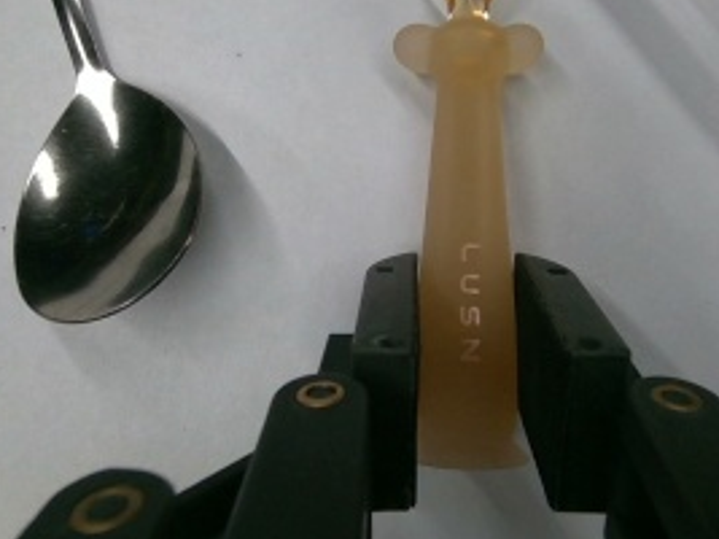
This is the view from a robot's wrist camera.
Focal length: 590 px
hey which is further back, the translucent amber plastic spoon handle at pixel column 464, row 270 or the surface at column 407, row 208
The surface at column 407, row 208
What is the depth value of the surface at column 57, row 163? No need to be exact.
11 cm
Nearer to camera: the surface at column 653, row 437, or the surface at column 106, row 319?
The surface at column 653, row 437
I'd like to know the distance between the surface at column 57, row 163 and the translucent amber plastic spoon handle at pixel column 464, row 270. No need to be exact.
8 cm
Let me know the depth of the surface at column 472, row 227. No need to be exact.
8 cm
